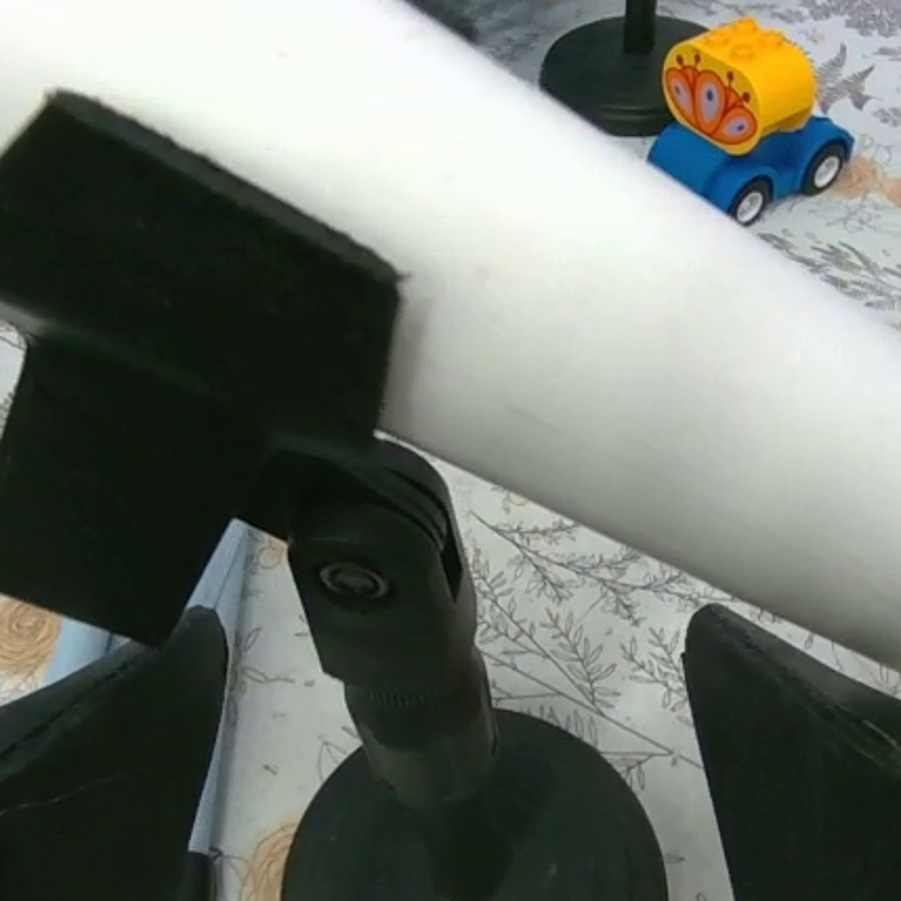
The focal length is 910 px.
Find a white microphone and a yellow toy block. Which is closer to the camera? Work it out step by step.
White microphone: pixel (637, 372), depth ≈ 7.6 cm
Yellow toy block: pixel (742, 89), depth ≈ 38.3 cm
Depths: 7.6 < 38.3
Answer: white microphone
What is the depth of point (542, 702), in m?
0.298
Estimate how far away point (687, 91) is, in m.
0.411
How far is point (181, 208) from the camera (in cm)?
6.8
